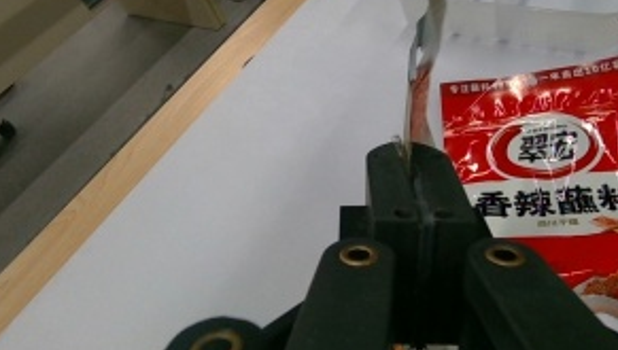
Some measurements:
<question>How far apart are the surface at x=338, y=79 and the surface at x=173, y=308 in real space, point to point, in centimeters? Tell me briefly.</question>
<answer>About 26.4 cm apart.</answer>
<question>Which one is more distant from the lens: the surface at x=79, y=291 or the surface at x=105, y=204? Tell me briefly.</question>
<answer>The more distant is the surface at x=105, y=204.</answer>
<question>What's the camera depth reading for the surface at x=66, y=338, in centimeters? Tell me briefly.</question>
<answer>39.2 cm, roughly.</answer>
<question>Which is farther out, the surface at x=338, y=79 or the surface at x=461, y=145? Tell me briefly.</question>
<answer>My answer is the surface at x=338, y=79.</answer>
